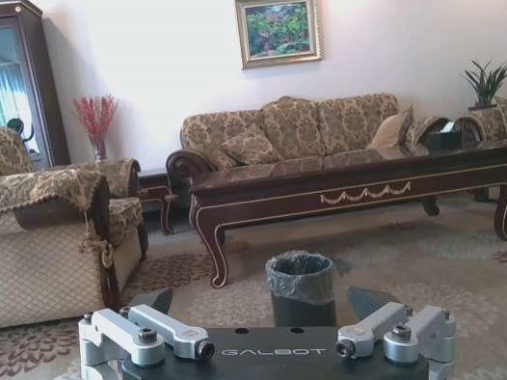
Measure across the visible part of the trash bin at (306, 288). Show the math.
Real size: about 20.2 cm
Opposite edges: (270, 288), (333, 288)
Size in pixels = 333 - 270 = 63 px
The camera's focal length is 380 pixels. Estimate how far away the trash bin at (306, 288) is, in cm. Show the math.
Depth = focal length * real size / size in pixels = 380 * 20.2 / 63 = 121.8 cm
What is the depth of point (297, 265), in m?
1.392
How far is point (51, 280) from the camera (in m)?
1.565
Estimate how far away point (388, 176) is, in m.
1.836
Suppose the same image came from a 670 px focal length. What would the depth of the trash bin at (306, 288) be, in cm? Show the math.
Depth = focal length * real size / size in pixels = 670 * 20.2 / 63 = 214.8 cm
